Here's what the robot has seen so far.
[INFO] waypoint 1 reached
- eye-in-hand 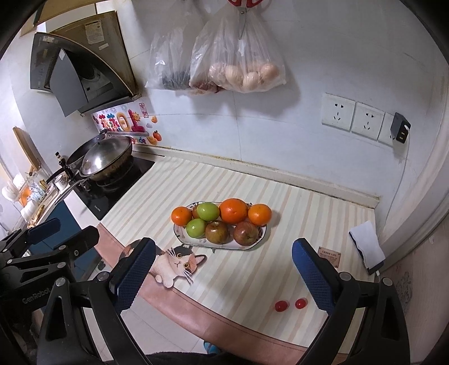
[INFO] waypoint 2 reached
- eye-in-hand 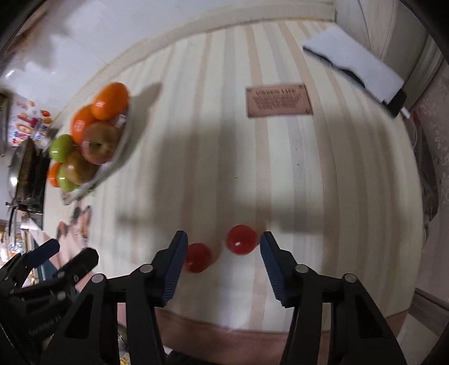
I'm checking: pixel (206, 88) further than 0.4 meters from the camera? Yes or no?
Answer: no
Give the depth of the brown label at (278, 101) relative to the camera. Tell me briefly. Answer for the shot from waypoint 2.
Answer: Depth: 0.171 meters.
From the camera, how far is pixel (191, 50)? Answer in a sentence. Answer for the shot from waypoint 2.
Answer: It's about 0.243 meters away.
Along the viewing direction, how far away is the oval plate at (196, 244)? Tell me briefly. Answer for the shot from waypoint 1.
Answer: Looks like 0.479 meters.
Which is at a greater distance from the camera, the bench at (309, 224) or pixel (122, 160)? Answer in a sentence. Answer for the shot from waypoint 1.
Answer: Pixel (122, 160) lies farther out.
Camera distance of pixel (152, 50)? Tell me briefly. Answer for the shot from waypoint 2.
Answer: Roughly 0.280 meters.
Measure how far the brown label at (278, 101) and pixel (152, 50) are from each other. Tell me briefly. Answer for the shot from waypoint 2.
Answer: Approximately 0.340 meters.
